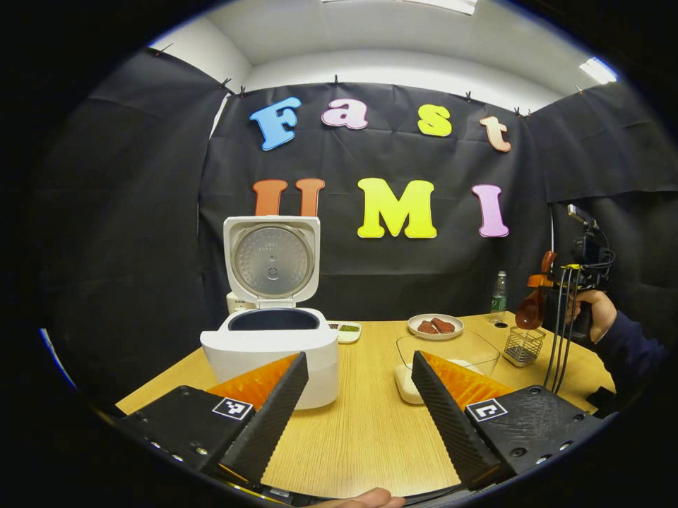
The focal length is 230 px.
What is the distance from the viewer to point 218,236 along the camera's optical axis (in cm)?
86.2

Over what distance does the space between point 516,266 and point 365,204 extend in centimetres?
73.5

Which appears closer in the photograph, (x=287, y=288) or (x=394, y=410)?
(x=394, y=410)

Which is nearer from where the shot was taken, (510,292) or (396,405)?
(396,405)

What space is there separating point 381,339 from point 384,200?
0.599 meters

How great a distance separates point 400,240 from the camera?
2.833 feet

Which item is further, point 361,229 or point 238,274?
point 361,229

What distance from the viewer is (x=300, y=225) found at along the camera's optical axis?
0.483 m

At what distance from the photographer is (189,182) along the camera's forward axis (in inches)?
29.88

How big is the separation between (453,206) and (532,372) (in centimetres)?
76.6

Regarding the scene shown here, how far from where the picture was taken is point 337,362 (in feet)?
0.994

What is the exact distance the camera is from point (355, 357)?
508 millimetres

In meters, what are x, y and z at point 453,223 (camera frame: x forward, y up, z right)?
(0.833, 0.147, 0.467)

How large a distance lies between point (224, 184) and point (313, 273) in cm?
68.8

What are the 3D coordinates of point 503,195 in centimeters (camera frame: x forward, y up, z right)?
(77.7, 30.5, 71.7)

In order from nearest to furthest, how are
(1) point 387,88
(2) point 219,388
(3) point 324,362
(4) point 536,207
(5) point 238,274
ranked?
(2) point 219,388
(3) point 324,362
(5) point 238,274
(4) point 536,207
(1) point 387,88

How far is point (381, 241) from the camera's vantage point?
0.871m

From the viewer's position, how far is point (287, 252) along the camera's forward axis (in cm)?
49.9

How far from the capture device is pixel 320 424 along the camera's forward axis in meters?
0.262

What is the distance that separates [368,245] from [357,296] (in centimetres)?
23.1

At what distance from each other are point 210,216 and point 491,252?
4.034 ft

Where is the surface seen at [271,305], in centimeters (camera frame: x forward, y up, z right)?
(50.8, -13.6, -16.3)

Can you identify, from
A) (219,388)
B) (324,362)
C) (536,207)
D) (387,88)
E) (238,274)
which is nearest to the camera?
(219,388)
